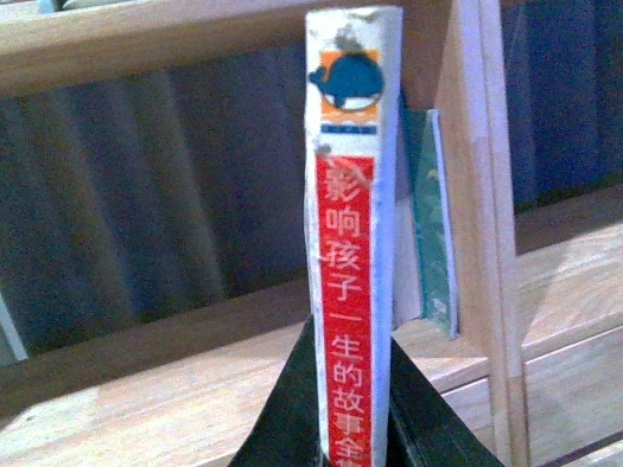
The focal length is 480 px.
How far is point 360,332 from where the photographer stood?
61mm

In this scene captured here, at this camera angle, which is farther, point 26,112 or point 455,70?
point 26,112

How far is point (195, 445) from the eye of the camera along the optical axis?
397 mm

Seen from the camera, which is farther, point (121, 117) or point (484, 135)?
point (121, 117)

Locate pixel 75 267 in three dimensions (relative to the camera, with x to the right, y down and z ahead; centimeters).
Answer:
(-35.2, 5.0, 69.5)

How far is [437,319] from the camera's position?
49.9 cm

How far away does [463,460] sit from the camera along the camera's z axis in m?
0.063

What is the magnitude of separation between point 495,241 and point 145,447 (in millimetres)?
351

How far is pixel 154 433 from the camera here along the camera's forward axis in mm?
423

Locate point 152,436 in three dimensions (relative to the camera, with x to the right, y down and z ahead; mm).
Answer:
(-142, 182, 419)

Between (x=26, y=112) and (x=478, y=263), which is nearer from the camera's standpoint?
(x=478, y=263)

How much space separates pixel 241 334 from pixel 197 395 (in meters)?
0.116

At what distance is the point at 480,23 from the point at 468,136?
0.084 metres

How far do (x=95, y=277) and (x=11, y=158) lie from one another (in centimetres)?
20.4

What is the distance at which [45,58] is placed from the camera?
31.7 cm

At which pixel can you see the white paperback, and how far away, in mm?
(355, 253), 59 mm

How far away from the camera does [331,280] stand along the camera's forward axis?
0.060 m

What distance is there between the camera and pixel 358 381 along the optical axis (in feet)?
0.204
